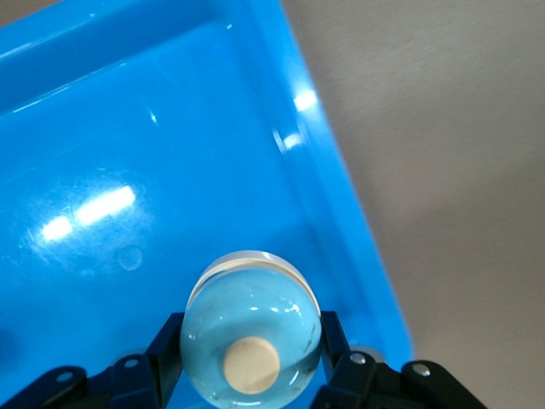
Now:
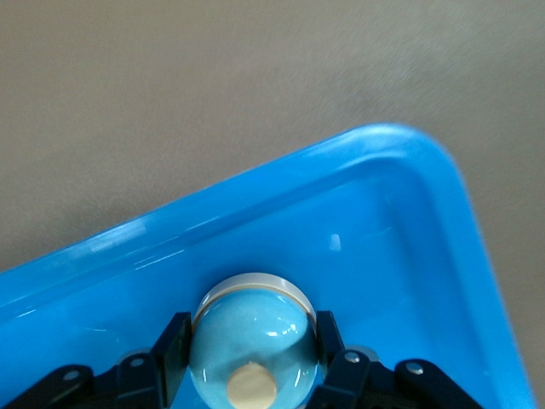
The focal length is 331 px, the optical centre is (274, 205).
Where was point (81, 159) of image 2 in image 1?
out of view
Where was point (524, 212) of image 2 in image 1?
[368, 54]
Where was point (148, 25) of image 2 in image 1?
out of view
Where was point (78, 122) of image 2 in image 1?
out of view
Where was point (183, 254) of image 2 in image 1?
[66, 87]
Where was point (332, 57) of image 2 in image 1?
out of view
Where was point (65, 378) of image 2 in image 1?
on the gripper
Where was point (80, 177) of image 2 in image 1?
out of view
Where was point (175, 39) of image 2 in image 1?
out of view
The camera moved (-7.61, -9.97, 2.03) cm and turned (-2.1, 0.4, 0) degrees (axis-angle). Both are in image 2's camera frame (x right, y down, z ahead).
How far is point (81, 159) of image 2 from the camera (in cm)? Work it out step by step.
In image 1: out of view, so can't triangulate
Depth ~ 16.3 cm
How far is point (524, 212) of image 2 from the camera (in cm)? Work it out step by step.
In image 1: (368, 54)
Lens distortion: small
With the camera's turn undone = (368, 54) rotated by (2.1, -0.4, 0) degrees = (367, 39)
Parallax in y = 39 - 212 = -173 px
Pixels from centre = 39 - 205 = -166 px
Depth = (focal length * move down - pixels from centre * move ahead) / parallax = (331 * (-9.97) - (-166) * 2.03) / (-173) = (-3300.07 - (-336.98)) / (-173) = -2963.09 / (-173) = 17.1 cm
